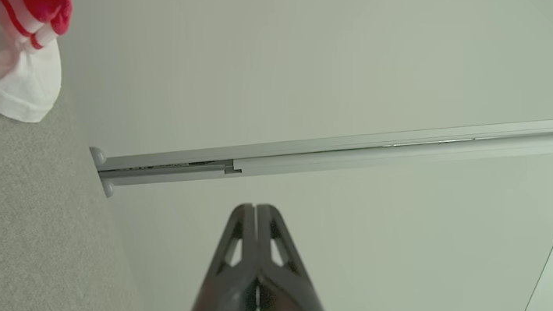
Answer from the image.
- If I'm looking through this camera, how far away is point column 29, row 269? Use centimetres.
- approx. 23.4 cm
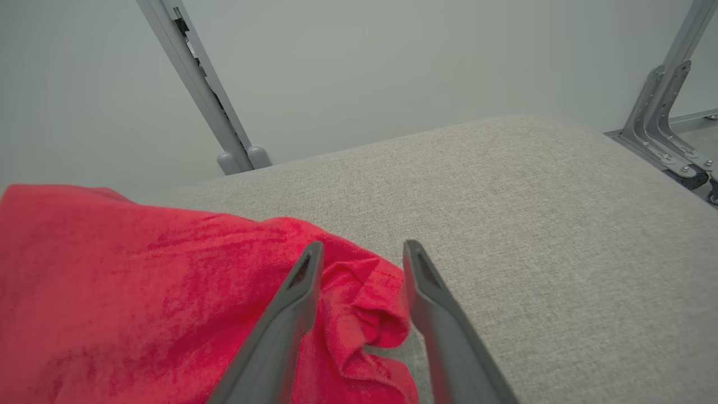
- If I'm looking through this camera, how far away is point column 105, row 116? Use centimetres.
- approx. 51.7 cm
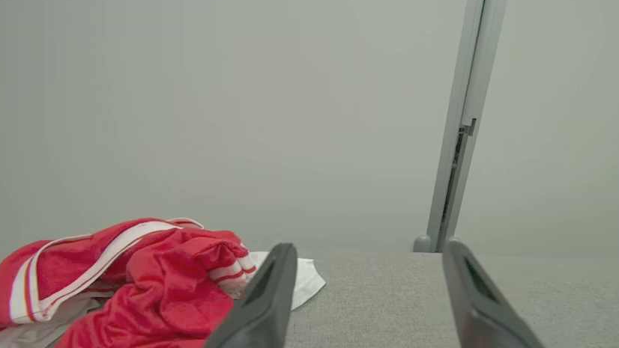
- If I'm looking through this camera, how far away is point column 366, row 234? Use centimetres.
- approx. 77.5 cm
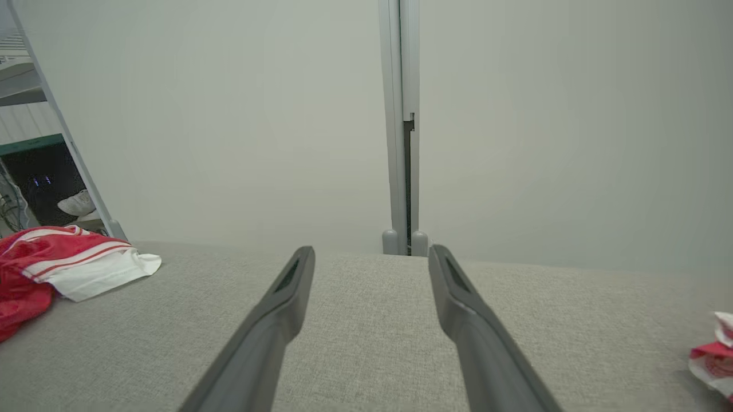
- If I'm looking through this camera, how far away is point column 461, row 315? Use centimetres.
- approx. 7.9 cm
